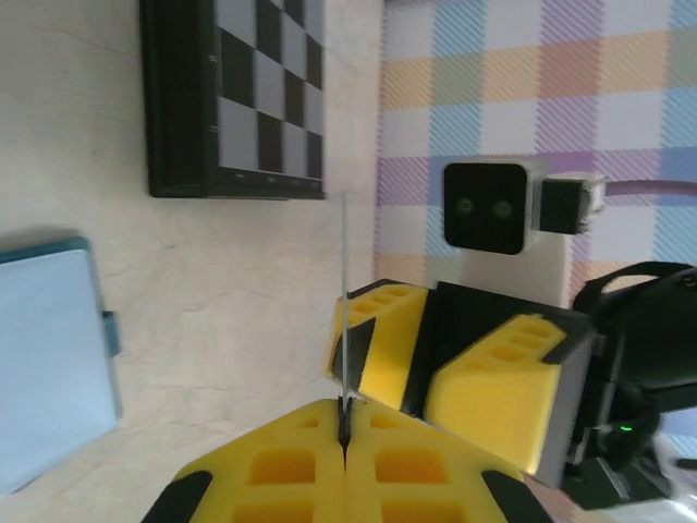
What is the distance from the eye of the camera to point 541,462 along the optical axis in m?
0.128

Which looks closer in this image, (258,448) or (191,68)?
(258,448)

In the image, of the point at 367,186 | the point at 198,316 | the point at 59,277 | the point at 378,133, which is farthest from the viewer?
the point at 378,133

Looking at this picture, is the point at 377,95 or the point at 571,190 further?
the point at 377,95

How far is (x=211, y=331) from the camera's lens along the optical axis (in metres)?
0.319

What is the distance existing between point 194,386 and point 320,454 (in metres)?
0.263

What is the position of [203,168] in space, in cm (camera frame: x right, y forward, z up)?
(-7.9, 24.3, 5.4)

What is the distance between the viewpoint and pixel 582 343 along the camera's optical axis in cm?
14.0

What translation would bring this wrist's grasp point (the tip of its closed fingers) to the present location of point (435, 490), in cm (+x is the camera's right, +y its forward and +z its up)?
(1.2, -3.5, 0.4)

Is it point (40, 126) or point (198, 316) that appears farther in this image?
point (198, 316)

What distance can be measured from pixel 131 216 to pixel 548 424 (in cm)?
23.0

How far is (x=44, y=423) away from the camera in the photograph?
0.188 meters

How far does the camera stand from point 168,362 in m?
0.278

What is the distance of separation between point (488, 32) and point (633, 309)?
658mm

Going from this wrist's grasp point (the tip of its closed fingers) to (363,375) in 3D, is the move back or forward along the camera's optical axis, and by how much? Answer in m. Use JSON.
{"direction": "forward", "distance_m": 0.068}

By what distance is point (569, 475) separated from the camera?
0.814 feet

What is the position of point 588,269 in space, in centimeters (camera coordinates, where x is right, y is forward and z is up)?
(39.1, 67.3, -1.1)

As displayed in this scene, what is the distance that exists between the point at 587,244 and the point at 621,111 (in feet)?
0.690

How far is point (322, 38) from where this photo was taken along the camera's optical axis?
1.263 ft

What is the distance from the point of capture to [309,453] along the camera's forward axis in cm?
6.9

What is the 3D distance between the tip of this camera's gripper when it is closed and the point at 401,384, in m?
0.098

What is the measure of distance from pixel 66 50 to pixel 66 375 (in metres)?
0.154

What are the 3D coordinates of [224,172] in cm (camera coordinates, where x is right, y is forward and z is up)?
(-7.1, 25.8, 5.5)

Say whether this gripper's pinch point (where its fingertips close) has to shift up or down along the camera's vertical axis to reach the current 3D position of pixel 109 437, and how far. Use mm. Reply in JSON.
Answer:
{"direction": "down", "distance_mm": 63}

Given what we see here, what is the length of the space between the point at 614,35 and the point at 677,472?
64.7 cm

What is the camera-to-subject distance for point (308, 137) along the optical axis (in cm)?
36.7

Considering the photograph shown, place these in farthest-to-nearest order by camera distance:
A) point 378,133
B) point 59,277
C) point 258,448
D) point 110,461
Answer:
point 378,133, point 110,461, point 59,277, point 258,448
